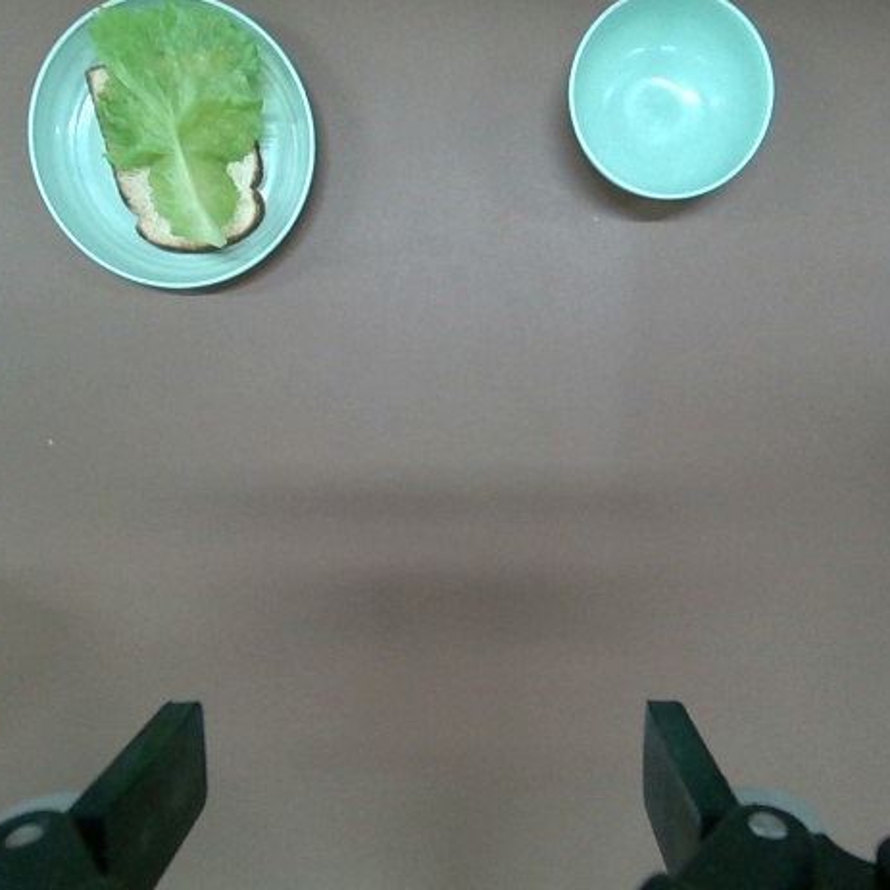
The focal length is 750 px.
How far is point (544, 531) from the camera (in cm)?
57.5
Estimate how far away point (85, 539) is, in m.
0.578
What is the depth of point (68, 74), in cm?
51.8
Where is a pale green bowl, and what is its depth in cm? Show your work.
Location: (671, 91)
Endpoints: (568, 92), (773, 92)
Apparent span = 773 - 568 = 205 px
Physical span ≈ 13.4 cm
Depth = focal length × physical span / apparent span = 750 × 13.4 / 205 = 49.0 cm
